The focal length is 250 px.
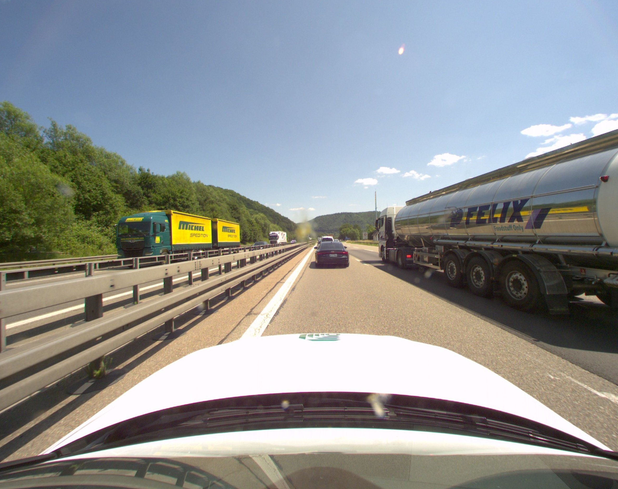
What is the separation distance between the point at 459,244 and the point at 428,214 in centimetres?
239

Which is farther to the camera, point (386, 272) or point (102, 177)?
point (102, 177)

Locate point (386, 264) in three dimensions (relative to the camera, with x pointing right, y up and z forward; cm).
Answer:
(471, -115, 1522)

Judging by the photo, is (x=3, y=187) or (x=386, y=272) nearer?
(x=386, y=272)

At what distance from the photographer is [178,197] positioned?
4639 centimetres

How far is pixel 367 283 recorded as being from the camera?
877 cm

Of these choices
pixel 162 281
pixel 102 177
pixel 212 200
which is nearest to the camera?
pixel 162 281

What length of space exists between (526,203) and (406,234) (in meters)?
7.67

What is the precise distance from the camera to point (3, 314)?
6.24 ft

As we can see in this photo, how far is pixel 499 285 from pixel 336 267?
335 inches

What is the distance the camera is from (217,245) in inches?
1137

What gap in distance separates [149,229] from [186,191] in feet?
120

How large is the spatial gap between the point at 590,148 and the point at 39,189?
31.7 m

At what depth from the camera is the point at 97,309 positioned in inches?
113

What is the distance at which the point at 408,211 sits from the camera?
12453 mm

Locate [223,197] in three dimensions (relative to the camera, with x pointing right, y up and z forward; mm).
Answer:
(-24617, 13627, 74158)

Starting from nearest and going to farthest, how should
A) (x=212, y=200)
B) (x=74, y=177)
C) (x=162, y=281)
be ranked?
(x=162, y=281) < (x=74, y=177) < (x=212, y=200)

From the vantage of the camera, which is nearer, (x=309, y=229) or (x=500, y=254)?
(x=500, y=254)

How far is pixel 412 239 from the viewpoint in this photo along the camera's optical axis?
12.6 m

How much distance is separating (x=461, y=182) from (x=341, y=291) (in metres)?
5.56

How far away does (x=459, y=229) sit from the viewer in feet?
25.2

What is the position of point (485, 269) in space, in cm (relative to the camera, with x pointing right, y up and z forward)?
(448, -63, 634)

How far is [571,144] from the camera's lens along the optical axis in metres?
4.65
